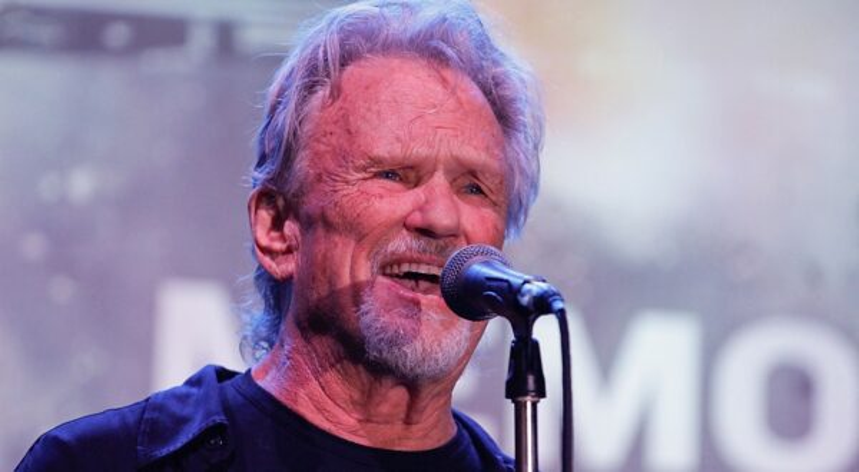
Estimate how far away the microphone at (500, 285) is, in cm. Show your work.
Opposite edges: (440, 290), (560, 292)
True size parallel to the image plane ≈ 7.2 cm
Size in the image = √((560 − 440)² + (292 − 290)²) = 120 px
Focal length ≈ 5340 px
Distance = focal length × true size ÷ size in the image = 5340 × 7.2 ÷ 120 = 320.4 cm
